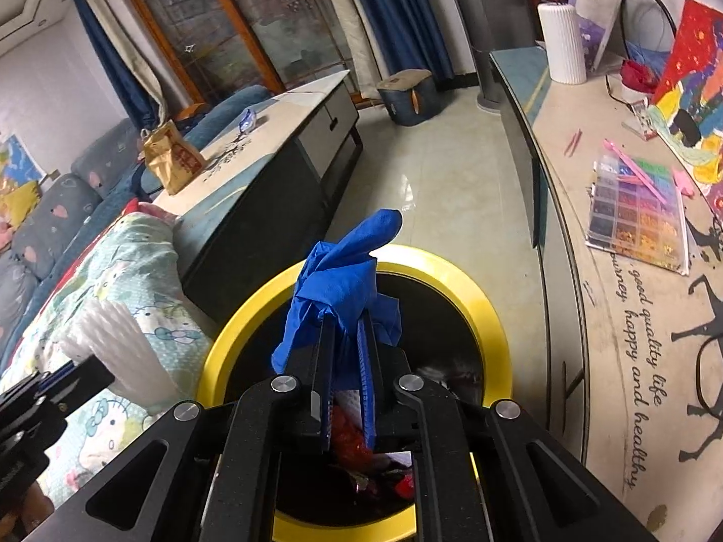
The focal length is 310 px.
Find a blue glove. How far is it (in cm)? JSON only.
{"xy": [345, 293], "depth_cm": 11.3}
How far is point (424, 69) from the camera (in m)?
1.484
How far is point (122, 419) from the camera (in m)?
0.192
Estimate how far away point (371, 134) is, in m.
1.673
